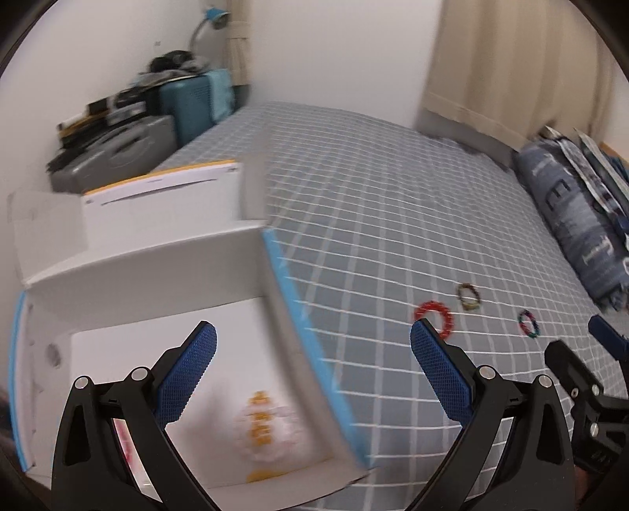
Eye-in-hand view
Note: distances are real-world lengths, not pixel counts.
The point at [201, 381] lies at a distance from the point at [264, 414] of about 79 millimeters.
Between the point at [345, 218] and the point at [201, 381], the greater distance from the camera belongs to the point at [345, 218].
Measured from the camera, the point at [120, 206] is 337 millimeters away.
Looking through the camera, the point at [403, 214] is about 531 millimeters away.
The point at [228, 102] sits 887 millimeters from the camera.
